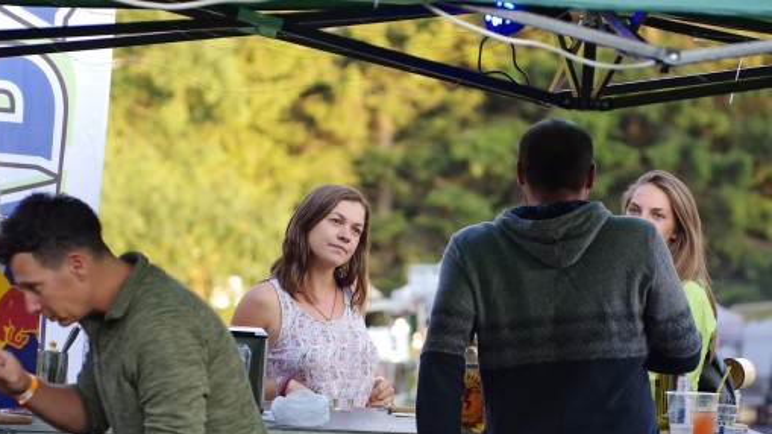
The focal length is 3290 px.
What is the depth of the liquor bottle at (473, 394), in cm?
887.5
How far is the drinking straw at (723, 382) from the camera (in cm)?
946.5
